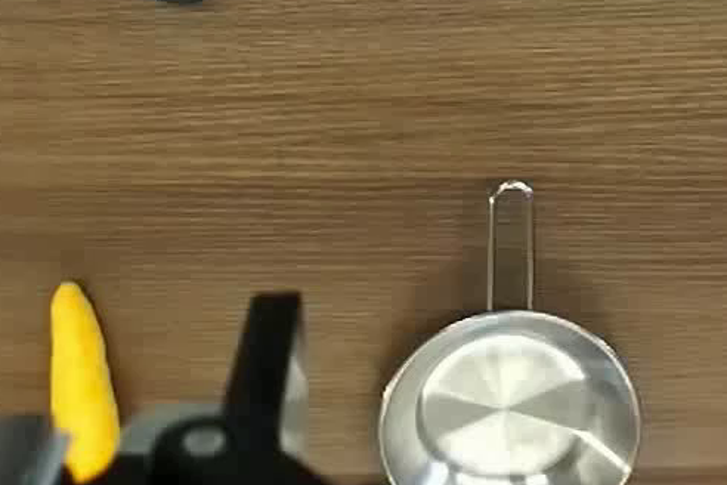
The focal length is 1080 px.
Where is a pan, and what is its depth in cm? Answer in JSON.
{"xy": [507, 425], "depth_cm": 57.6}
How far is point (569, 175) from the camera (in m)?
0.543
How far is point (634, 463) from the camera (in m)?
0.600
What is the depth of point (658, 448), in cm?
59.7
